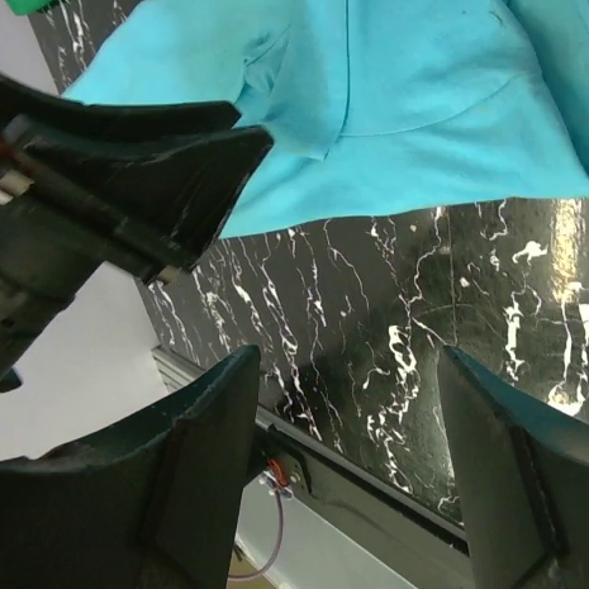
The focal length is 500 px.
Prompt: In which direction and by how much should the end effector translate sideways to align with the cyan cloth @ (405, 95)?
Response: 0.031 m to the right

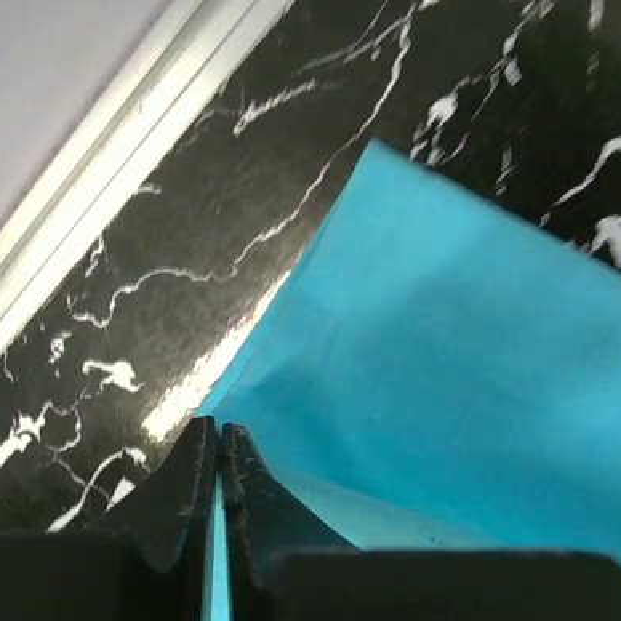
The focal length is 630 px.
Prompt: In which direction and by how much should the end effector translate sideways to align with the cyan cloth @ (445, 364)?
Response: 0.062 m to the right

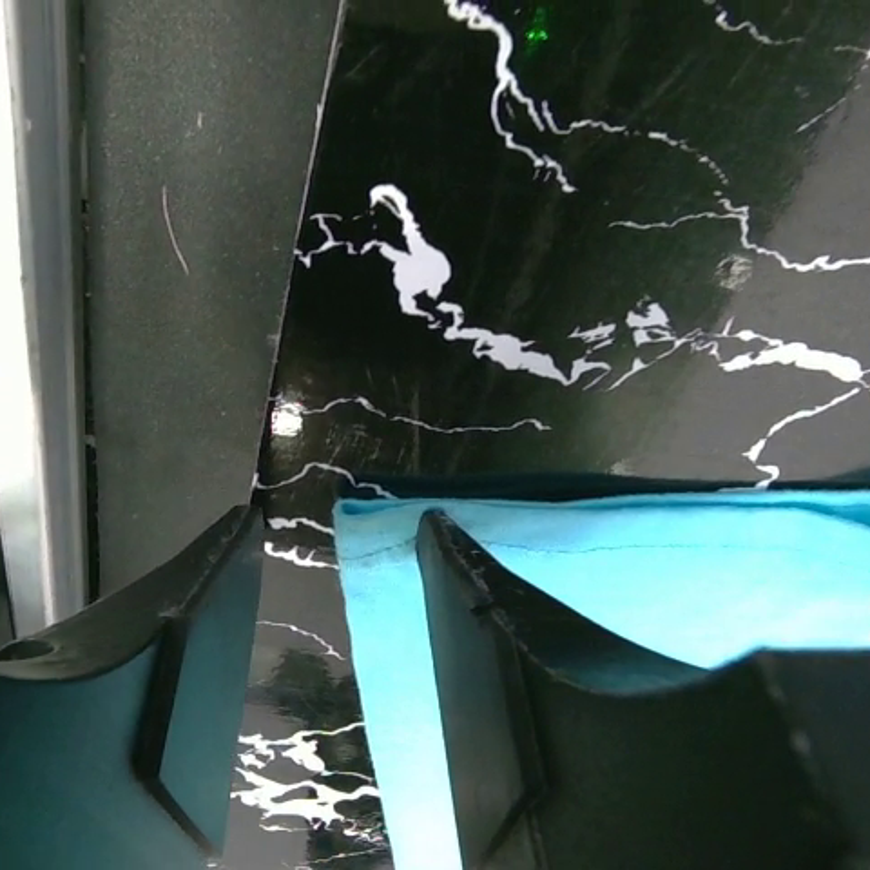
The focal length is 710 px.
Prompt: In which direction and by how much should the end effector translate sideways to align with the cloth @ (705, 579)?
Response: 0.083 m to the right

